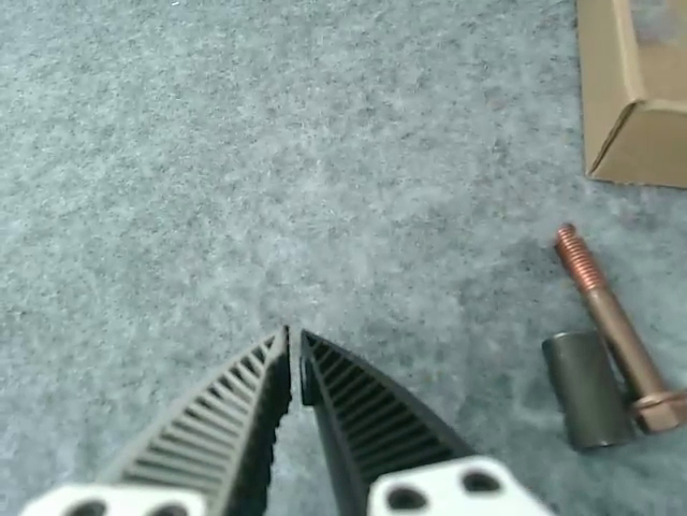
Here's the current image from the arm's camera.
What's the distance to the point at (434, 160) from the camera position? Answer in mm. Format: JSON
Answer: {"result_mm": 193}
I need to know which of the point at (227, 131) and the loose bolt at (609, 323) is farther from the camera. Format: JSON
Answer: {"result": "point at (227, 131)"}
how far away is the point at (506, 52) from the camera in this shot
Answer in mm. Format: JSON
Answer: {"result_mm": 207}
